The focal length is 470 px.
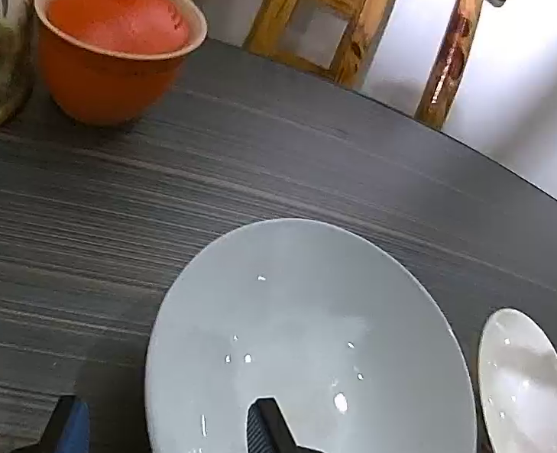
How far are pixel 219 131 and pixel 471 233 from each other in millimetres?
236

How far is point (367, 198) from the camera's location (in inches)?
13.22

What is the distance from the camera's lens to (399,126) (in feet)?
1.388

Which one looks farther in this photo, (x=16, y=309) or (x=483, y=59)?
(x=483, y=59)

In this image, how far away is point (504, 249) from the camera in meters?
0.409

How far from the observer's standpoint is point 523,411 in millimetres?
267

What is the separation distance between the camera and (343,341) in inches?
8.57

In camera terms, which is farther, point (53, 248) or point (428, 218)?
point (428, 218)

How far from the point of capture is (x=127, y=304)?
204 millimetres

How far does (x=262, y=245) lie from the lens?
189 mm

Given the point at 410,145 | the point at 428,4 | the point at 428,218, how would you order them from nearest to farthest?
the point at 428,218
the point at 410,145
the point at 428,4

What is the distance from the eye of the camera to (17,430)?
0.150 metres

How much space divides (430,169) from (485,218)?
7.4 centimetres

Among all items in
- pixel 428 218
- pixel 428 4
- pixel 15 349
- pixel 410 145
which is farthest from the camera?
pixel 428 4

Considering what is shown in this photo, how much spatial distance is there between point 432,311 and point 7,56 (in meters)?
0.238

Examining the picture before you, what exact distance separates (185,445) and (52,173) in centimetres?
15.9

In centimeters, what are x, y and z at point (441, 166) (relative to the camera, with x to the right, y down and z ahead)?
(15.5, -5.8, 42.2)

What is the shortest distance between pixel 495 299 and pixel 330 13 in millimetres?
367

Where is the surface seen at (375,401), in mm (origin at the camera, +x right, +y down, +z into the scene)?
(50, 82, 214)

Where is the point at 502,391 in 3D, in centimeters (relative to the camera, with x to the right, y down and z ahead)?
(15.5, 10.1, 27.4)

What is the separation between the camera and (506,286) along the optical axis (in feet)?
1.242

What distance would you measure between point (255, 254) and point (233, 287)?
0.053 feet

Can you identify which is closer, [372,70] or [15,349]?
[15,349]
